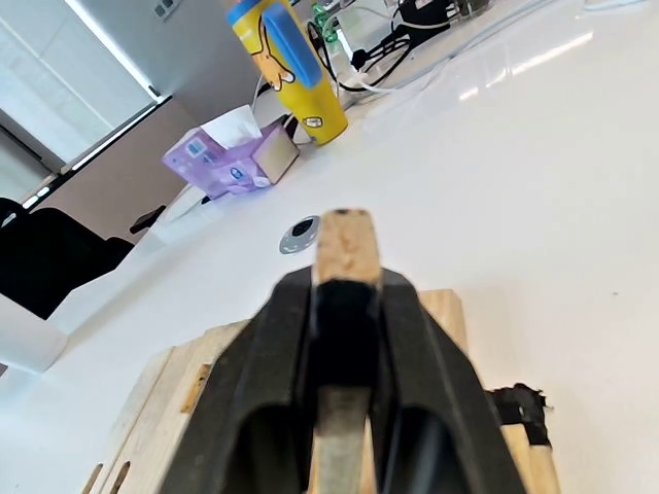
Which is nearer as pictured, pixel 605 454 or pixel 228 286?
pixel 605 454

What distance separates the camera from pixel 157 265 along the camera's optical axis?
555mm

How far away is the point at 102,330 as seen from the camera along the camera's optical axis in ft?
1.58

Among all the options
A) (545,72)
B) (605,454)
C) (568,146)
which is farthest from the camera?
(545,72)

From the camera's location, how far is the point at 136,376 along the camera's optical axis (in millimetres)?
331

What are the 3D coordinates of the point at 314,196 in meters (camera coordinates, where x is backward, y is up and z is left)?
(-0.395, 0.084, 0.026)

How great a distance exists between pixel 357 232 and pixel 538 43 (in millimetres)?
423

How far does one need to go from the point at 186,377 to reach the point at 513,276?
23.7 cm

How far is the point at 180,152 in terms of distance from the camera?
1.881 ft

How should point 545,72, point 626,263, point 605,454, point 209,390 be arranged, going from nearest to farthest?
1. point 209,390
2. point 605,454
3. point 626,263
4. point 545,72

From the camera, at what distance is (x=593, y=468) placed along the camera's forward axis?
110mm

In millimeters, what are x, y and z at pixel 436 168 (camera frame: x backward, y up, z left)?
(-292, 88, -95)

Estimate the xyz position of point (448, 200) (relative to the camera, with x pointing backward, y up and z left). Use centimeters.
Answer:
(-25.2, 5.0, -9.2)

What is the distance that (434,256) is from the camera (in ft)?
0.72

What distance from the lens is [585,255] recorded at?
164 millimetres

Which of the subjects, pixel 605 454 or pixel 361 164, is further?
pixel 361 164

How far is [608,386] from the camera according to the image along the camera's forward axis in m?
0.12

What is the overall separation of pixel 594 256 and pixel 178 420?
267mm

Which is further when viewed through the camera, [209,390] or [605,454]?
[605,454]

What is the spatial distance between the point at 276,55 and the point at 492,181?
353 millimetres

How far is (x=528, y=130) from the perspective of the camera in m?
0.26

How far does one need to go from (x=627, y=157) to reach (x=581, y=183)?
0.097 feet

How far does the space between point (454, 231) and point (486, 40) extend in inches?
14.83
